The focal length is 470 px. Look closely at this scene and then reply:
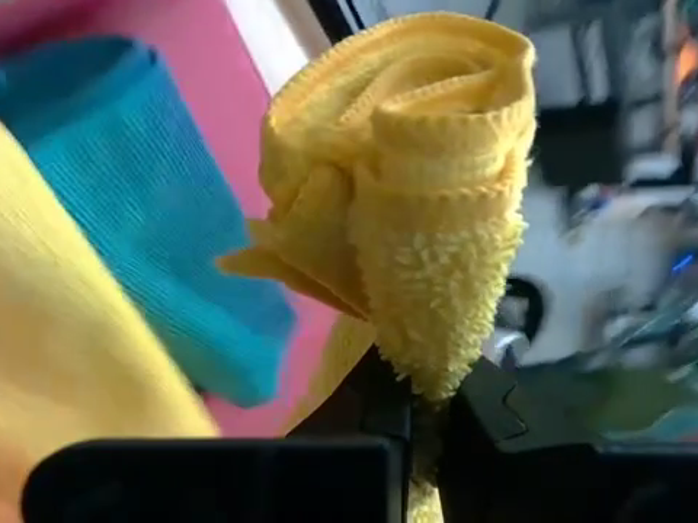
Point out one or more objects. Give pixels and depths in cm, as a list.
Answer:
- teal towel (131, 189): 17.4 cm
- bunched yellow towel (407, 189): 7.3 cm

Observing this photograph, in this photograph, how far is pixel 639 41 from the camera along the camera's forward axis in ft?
9.80

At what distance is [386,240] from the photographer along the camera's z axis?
77 mm

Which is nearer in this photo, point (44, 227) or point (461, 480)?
point (461, 480)

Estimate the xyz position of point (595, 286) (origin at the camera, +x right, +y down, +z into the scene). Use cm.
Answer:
(201.9, 20.8, 370.7)

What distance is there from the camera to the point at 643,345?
3.58 meters

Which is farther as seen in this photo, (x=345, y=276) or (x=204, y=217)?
(x=204, y=217)

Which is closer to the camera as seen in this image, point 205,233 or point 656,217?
point 205,233

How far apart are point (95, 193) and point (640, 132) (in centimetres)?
383.4

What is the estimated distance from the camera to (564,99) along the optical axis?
335.8 centimetres

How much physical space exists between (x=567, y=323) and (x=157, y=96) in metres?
4.21

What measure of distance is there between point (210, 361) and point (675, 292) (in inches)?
161.67

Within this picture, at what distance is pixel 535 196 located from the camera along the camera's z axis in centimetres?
370.5

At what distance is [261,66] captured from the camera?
27.0 cm

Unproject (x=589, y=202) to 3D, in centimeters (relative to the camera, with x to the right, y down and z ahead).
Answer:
(189.8, -46.4, 357.7)

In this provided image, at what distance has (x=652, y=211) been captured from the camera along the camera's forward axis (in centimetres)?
336.5

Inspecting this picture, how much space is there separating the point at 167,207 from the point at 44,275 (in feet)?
0.17

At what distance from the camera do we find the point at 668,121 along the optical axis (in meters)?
3.08
